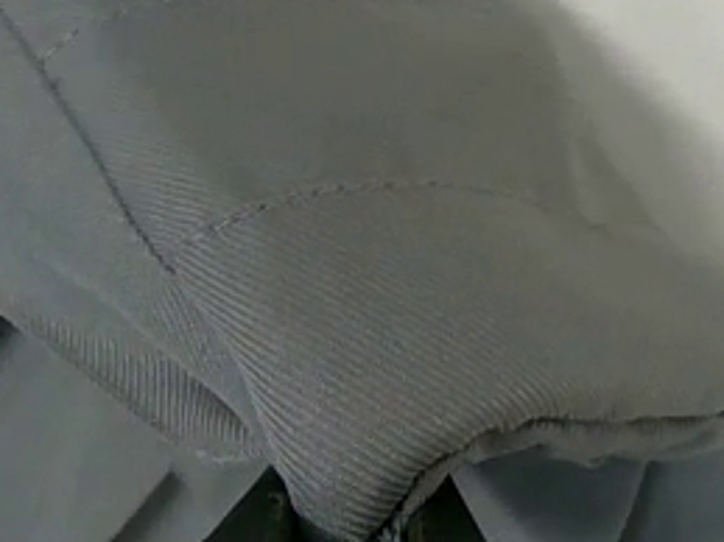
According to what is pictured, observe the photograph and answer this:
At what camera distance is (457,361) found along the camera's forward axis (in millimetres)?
133

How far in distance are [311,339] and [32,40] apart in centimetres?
7.6

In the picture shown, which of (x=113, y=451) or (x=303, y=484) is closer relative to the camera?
(x=303, y=484)

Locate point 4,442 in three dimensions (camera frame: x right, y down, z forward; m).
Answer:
(-0.099, 0.048, 0.306)

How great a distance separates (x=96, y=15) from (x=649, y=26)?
168 mm

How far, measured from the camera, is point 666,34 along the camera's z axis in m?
0.289

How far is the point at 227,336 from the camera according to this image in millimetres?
134

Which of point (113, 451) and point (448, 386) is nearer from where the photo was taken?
point (448, 386)

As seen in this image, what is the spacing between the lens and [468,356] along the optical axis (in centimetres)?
13.4

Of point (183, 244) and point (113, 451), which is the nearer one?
point (183, 244)

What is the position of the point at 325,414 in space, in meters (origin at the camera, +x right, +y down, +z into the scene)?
(-0.004, 0.016, 0.124)

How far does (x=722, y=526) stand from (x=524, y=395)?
0.388 ft

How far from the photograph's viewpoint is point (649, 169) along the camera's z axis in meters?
0.291

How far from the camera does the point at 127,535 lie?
0.294 meters

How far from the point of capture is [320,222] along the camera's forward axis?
0.147 meters

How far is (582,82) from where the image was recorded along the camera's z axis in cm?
29.4

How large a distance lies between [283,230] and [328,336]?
1.9 centimetres
